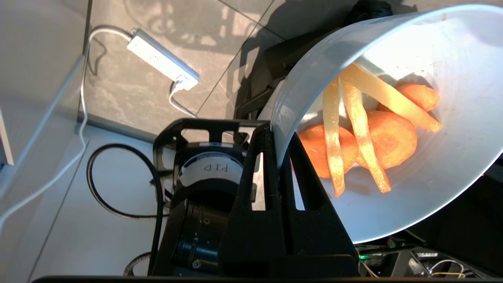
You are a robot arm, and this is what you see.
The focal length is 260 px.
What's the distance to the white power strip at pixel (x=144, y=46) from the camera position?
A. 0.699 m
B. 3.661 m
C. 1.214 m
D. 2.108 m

A.

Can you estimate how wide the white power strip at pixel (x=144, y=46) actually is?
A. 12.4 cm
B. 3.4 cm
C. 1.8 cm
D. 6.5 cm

D.

